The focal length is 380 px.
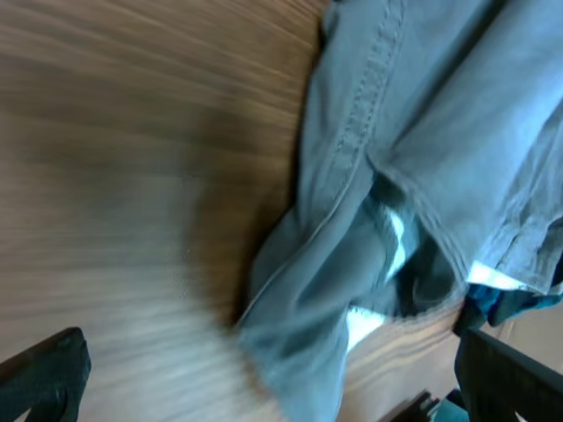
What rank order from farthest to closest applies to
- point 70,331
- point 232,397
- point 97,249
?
point 232,397 → point 97,249 → point 70,331

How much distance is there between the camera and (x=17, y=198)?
100 millimetres

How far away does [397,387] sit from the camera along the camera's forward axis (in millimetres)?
401

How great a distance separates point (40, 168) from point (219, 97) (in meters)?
0.061

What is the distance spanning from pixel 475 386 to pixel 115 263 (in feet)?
0.361

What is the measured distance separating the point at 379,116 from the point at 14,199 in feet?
0.415

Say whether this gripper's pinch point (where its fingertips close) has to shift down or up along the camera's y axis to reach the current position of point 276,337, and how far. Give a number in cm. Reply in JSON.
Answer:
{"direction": "down", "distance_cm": 2.1}

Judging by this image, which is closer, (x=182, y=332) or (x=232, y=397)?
(x=182, y=332)

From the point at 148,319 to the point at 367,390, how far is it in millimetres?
266

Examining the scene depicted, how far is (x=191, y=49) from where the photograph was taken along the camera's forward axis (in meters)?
0.121

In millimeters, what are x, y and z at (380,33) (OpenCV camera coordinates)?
(38, -69, 147)

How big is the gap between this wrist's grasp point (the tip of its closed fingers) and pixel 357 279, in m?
0.069

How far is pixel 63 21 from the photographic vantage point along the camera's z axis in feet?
0.311

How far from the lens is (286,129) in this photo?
162 millimetres

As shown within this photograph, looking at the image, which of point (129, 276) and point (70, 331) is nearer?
point (70, 331)

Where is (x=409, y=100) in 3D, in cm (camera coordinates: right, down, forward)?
(5.2, -4.5, 15.4)

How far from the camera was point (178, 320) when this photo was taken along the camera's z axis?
0.510 feet

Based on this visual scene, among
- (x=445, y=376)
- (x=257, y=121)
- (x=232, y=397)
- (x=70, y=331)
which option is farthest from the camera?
(x=445, y=376)

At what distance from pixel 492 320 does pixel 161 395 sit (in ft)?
1.330

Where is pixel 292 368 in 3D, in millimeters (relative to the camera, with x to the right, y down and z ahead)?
(5, 74, 177)

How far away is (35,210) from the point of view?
0.344 ft

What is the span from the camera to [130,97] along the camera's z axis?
112mm

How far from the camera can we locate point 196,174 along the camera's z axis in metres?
0.138

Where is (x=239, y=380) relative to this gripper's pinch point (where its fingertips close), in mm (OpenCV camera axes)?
(-19, 55, 104)

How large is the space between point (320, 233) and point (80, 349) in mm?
92

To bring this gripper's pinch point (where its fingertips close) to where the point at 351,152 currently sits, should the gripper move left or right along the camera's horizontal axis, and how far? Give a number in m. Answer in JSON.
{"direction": "right", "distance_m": 0.030}

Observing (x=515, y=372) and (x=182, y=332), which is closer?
(x=515, y=372)
